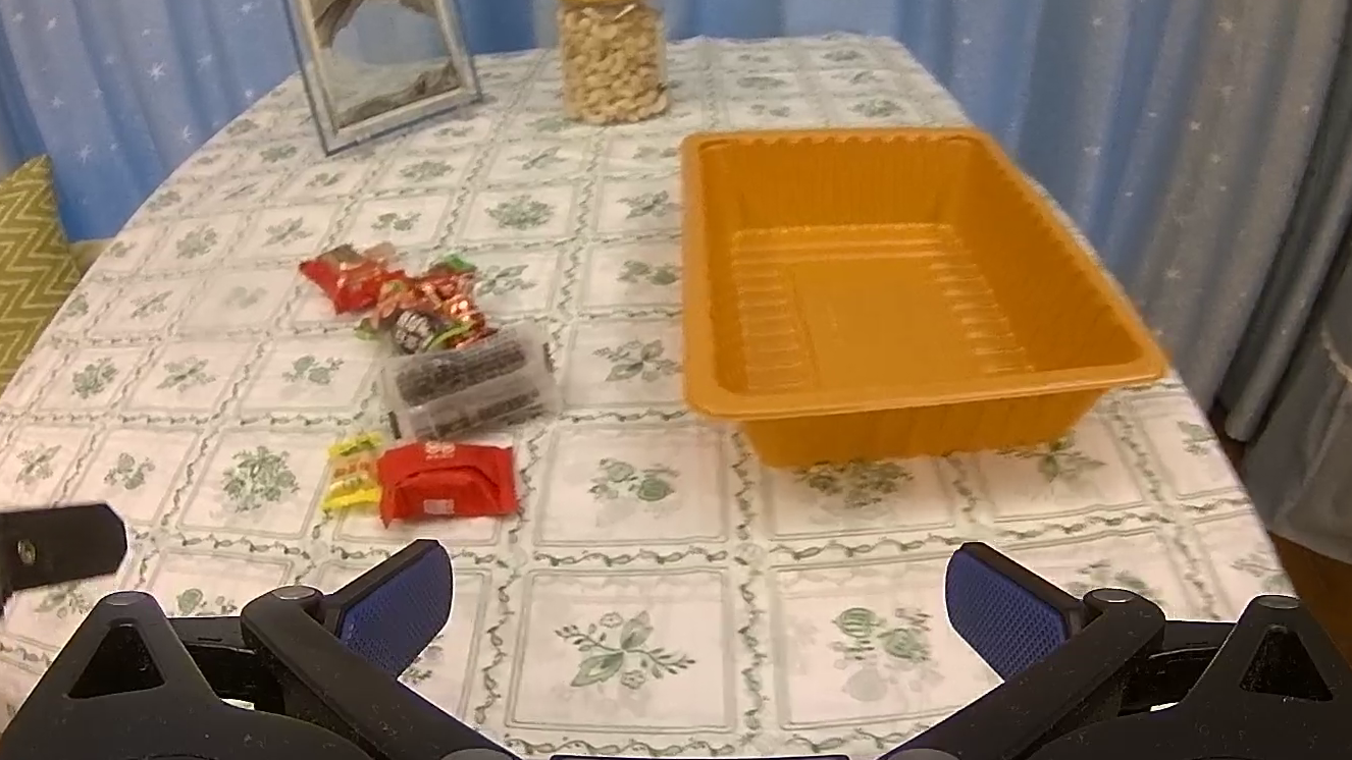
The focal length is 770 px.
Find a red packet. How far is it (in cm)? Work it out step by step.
Position in the image: (447, 482)
Endpoints: (444, 443), (449, 518)
Size in pixels = √((449 - 444)² + (518 - 443)²) = 75 px
Real size ≈ 3.4 cm
Depth = focal length × real size / size in pixels = 770 × 3.4 / 75 = 34.9 cm
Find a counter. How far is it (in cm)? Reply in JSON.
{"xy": [661, 619], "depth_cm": 29.2}
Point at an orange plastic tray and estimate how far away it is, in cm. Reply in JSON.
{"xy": [905, 283], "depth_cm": 46.4}
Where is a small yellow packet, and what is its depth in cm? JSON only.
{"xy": [355, 472], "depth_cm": 34.1}
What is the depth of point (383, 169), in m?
0.622
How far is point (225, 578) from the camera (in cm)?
30.4
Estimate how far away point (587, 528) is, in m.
0.329
